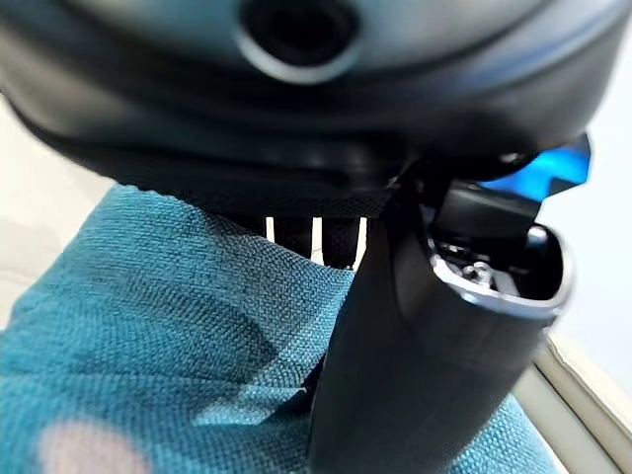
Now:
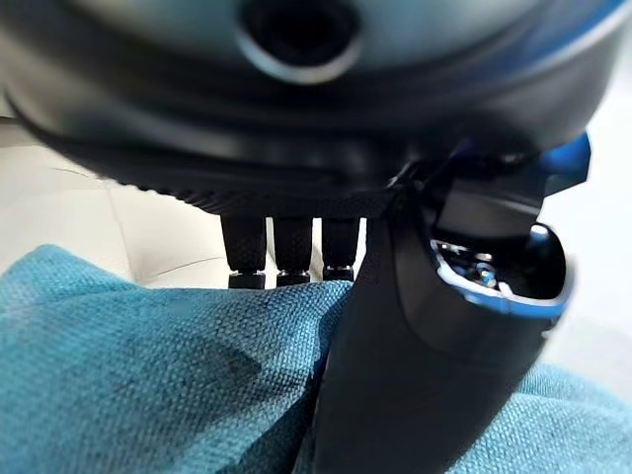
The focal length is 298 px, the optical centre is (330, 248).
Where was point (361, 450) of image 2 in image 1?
moved
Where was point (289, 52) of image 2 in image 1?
on the gripper
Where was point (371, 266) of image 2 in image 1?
on the gripper
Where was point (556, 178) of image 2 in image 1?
on the gripper
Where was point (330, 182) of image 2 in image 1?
on the gripper
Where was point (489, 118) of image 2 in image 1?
on the gripper
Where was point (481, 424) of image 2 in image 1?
on the gripper
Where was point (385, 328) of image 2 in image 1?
on the gripper
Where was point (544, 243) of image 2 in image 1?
on the gripper
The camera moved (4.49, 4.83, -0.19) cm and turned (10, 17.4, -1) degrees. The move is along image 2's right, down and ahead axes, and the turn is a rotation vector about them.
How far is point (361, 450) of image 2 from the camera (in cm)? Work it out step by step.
Match in image 1: it moved, so can't triangulate
Depth by eye ~ 7.6 cm
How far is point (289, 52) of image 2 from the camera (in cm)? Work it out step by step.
Match in image 1: it moves with the camera, so can't triangulate
Depth by eye ~ 4.8 cm
